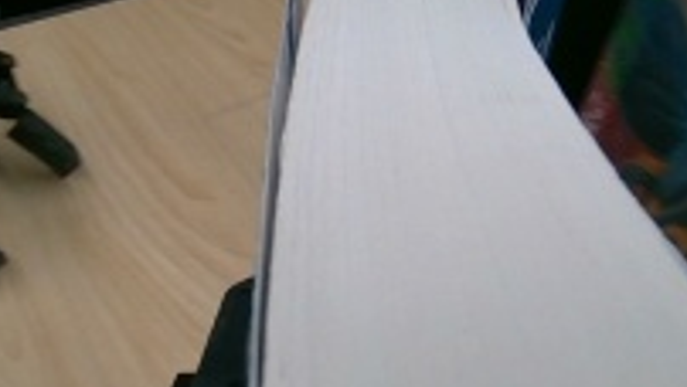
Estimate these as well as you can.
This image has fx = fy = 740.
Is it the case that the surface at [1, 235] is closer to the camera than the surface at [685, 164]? no
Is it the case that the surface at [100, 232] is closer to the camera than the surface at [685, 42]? no
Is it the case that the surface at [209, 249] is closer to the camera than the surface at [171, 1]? yes
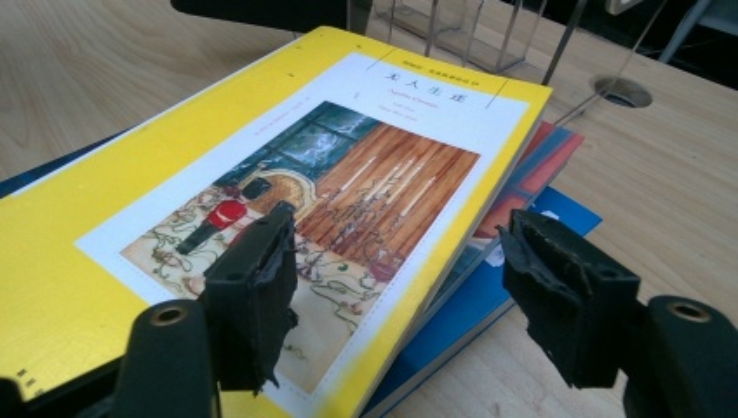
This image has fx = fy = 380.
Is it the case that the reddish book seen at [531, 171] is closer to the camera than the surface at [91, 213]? no
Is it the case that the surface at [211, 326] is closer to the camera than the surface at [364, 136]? yes
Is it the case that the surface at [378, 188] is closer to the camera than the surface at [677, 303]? no
